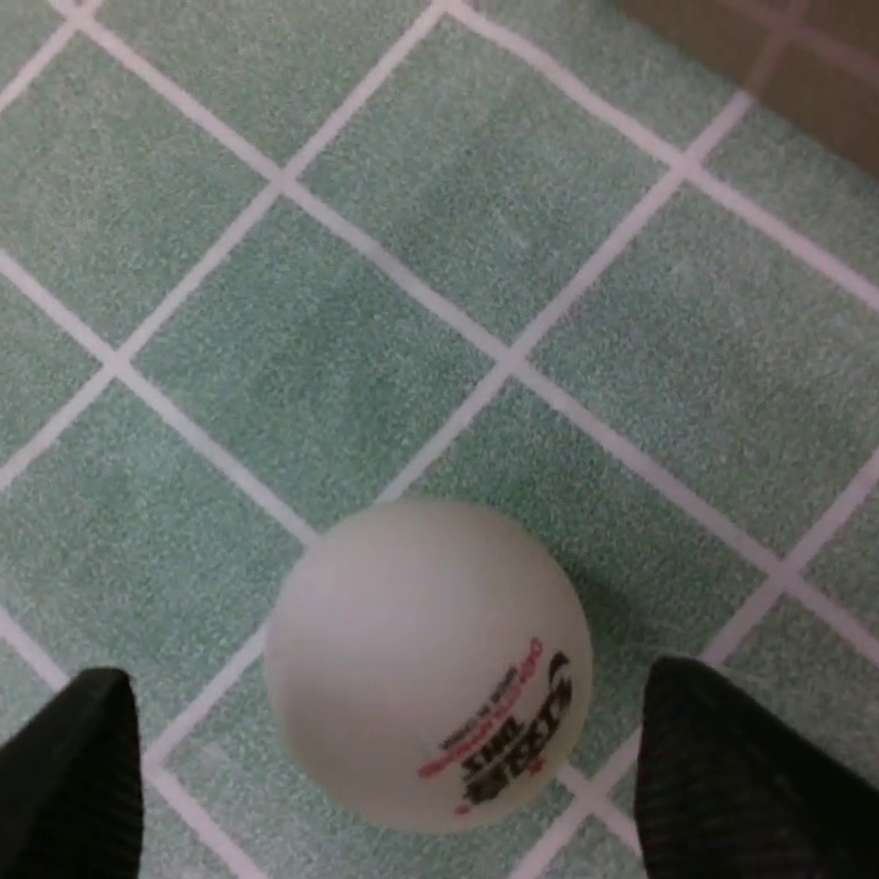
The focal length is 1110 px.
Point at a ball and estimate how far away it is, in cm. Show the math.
Position in the image: (425, 691)
Edges: (392, 502), (465, 829)
Span in pixels = sqrt((465 - 392)**2 + (829 - 502)**2) = 335 px
True span ~ 3.9 cm
Distance from the camera = focal length * true span / span in pixels = 1110 * 3.9 / 335 = 12.9 cm
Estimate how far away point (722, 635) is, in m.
0.15
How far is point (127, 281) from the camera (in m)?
0.18
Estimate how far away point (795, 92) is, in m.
0.16
